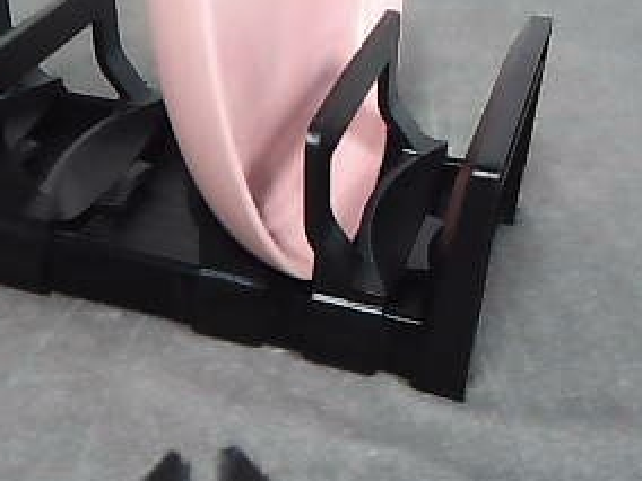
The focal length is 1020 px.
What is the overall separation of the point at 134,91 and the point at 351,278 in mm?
151

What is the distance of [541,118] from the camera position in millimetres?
480

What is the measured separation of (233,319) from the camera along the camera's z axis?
1.072 ft

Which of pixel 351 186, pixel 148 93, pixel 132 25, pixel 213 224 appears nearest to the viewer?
pixel 213 224

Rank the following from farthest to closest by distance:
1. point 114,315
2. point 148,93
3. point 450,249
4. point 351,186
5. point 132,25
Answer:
point 132,25 > point 148,93 > point 351,186 > point 114,315 > point 450,249

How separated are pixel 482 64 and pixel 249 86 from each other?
224mm

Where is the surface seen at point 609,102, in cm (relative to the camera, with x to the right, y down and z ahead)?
(13.3, -6.4, 49.8)

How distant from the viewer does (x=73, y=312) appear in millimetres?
338

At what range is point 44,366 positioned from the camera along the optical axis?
12.39 inches

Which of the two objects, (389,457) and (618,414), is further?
(618,414)

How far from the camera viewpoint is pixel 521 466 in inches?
11.57

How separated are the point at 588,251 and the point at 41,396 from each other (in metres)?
0.205

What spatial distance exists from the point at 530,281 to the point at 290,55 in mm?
117

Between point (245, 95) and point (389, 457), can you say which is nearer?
point (389, 457)

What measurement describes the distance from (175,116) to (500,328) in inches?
5.63

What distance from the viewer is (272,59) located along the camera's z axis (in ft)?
1.169

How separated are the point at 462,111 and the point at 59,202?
0.208m

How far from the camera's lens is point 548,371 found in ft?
1.081

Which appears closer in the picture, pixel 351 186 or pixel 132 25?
pixel 351 186

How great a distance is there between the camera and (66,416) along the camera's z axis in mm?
297

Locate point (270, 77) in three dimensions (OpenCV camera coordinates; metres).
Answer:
(-0.018, -0.056, 0.354)

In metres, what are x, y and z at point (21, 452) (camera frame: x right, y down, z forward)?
(-0.085, 0.060, 0.283)

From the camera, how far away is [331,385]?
1.041 ft
